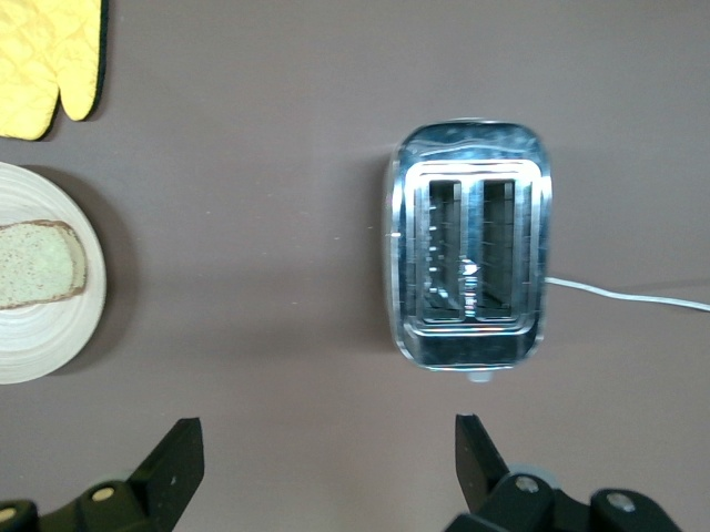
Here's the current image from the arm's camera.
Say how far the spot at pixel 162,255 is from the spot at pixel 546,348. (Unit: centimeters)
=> 56.1 centimeters
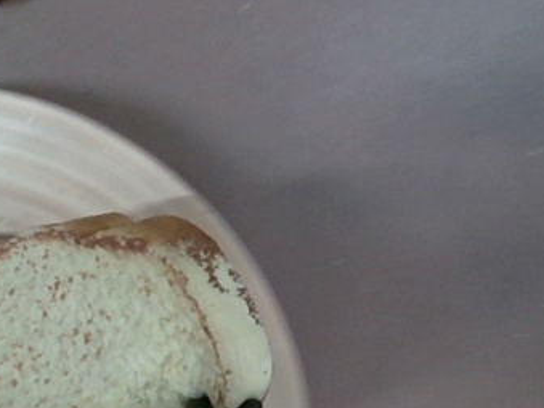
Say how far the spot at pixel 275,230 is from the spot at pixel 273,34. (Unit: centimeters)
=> 8.6 centimeters
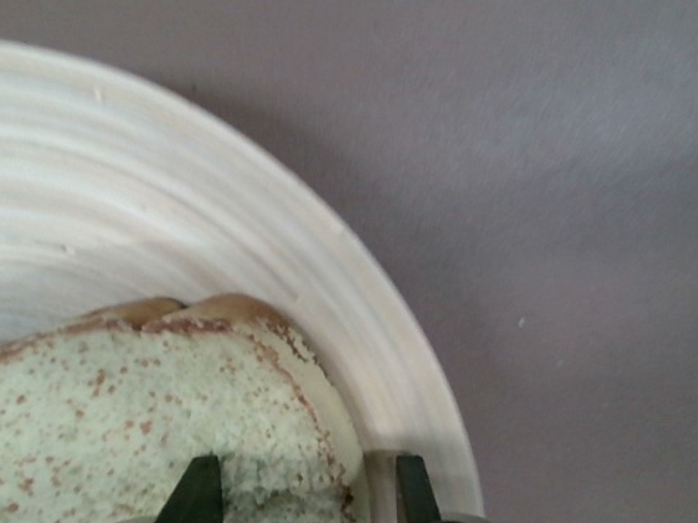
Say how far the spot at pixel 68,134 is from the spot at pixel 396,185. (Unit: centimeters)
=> 9.6 centimeters
